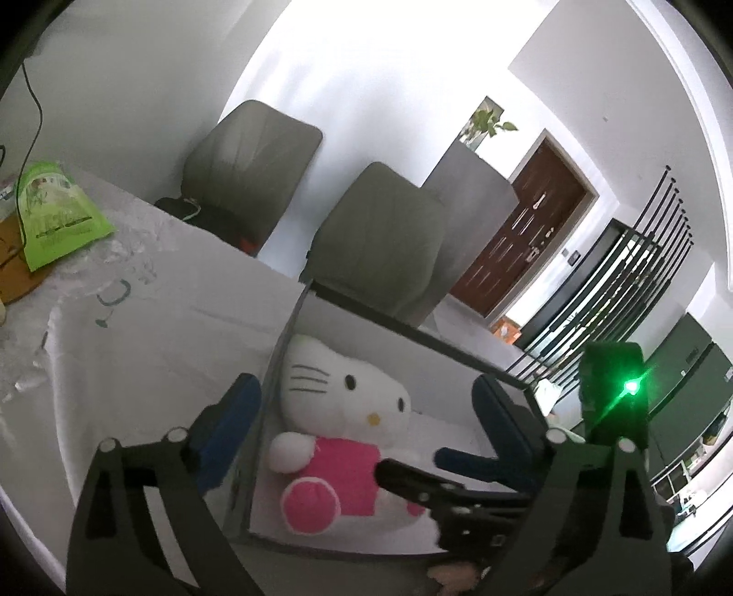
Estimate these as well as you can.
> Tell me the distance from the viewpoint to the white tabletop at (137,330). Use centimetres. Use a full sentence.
In camera coordinates, the white tabletop at (137,330) has a depth of 20.2 centimetres.
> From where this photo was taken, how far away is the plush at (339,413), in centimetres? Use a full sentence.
In camera coordinates, the plush at (339,413) has a depth of 19.5 centimetres.
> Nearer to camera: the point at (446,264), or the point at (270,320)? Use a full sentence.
Looking at the point at (446,264) and the point at (270,320), the camera sits closer to the point at (270,320).
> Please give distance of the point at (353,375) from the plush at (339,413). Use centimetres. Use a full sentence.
The distance separating the point at (353,375) and the plush at (339,413) is roughly 3.6 centimetres.
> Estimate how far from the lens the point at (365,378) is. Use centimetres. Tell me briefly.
The camera depth at the point at (365,378) is 22.7 centimetres.
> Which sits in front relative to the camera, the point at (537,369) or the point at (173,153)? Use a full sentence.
Of the point at (537,369) and the point at (173,153), the lower depth value goes to the point at (173,153).
